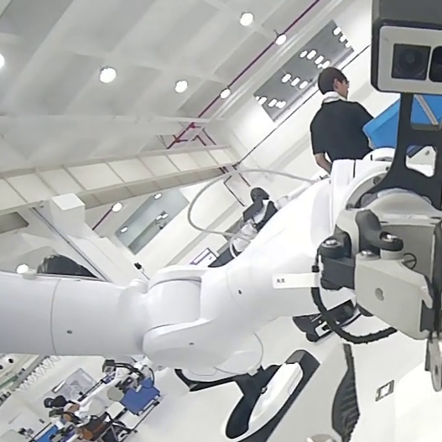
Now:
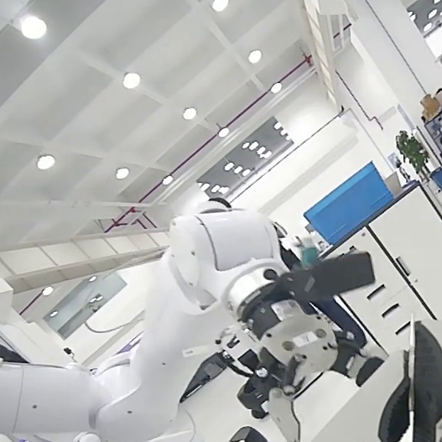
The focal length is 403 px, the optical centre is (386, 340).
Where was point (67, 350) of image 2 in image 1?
[137, 265]
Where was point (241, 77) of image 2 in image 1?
out of view
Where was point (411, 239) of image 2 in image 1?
out of view
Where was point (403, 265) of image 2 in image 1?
out of view
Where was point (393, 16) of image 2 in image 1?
out of view
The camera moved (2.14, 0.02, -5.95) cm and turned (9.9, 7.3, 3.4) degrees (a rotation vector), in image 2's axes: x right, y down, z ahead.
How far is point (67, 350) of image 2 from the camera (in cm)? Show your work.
Same point in image 1: (137, 265)
Lens distortion: too large to triangulate
Depth ≈ 603.2 cm
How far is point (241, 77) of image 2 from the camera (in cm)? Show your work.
Same point in image 1: out of view, so can't triangulate
Depth ≈ 582.8 cm
